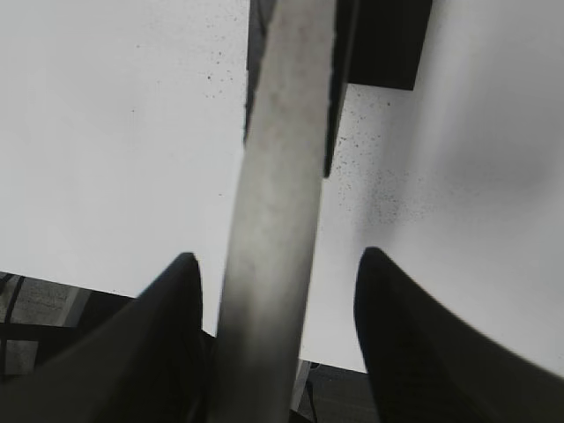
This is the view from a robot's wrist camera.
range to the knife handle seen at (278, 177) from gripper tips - 0.05 metres
